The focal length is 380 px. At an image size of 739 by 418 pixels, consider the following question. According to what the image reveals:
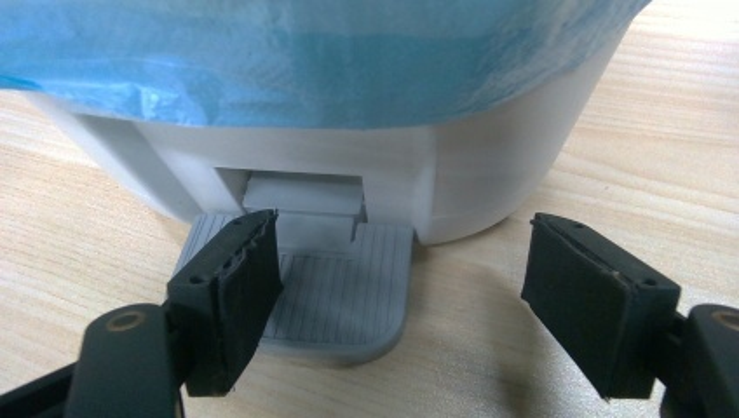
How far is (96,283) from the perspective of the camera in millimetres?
128

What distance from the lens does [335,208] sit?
0.120 m

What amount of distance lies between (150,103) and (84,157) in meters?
0.135

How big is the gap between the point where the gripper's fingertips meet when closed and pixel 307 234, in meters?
0.029

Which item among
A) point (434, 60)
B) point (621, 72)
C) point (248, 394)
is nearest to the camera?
point (434, 60)

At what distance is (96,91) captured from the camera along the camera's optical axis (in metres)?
0.057

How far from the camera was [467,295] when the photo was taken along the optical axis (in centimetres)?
11.7

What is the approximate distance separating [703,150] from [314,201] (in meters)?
0.146

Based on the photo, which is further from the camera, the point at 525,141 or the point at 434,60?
the point at 525,141

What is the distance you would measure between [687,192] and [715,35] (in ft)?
0.336

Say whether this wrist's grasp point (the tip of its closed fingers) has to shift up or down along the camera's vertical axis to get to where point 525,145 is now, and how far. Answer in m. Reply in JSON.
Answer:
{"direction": "up", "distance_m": 0.021}

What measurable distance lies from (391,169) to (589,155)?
3.73 inches

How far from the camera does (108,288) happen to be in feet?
0.415

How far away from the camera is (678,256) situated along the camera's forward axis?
119 mm

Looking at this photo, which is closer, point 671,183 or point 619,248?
point 619,248

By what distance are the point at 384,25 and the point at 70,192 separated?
163 mm

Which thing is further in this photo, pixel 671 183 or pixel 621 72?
pixel 621 72

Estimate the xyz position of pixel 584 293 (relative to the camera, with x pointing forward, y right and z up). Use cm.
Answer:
(7.1, 4.1, -1.6)

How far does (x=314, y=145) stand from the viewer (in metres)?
0.089

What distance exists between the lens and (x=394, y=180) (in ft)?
0.315

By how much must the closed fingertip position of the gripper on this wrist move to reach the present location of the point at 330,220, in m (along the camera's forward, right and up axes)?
(0.008, -0.021, 0.003)

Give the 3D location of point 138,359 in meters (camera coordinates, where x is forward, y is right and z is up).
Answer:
(0.051, -0.031, -0.021)

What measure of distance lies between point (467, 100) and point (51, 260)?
6.05 inches

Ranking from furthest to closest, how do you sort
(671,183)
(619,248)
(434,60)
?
(671,183), (619,248), (434,60)

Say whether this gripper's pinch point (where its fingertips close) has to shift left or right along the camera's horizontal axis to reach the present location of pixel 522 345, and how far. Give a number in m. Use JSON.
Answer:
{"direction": "right", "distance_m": 0.035}

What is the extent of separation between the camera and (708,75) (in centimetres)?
16.3

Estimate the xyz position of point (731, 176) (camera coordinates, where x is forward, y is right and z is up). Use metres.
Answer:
(0.134, 0.129, 0.011)
